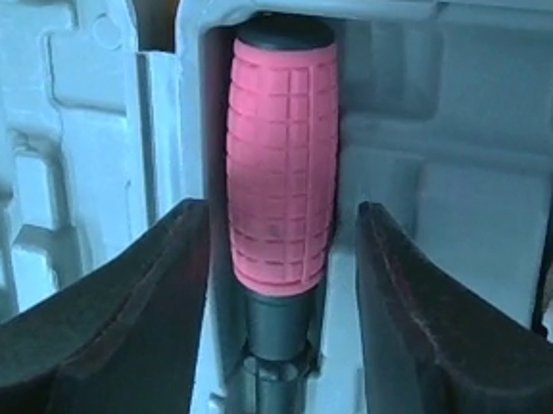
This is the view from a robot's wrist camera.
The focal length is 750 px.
Check if the spot at pixel <352, 311> is closer to camera than the spot at pixel <536, 48>. Answer yes or no.
no
The spot at pixel <480, 188> is how far from the camera?
roughly 140 mm
The spot at pixel <459, 259> is it farther from camera than the spot at pixel <344, 361>? Answer yes or no.
no
Is the spot at pixel <298, 342> at less than 100 mm from the camera? Answer yes or no.
no
Estimate the true distance between the spot at pixel <536, 48> and the spot at pixel <480, 188>.
roughly 28 mm
Q: distance between the spot at pixel <344, 361> and the spot at pixel <298, 342>?
roughly 11 mm
How far is the spot at pixel <208, 163> from where the picture was taken?
roughly 151 mm
What is the direct line distance between the spot at pixel <208, 163> and the spot at pixel <352, 311>?
roughly 44 mm
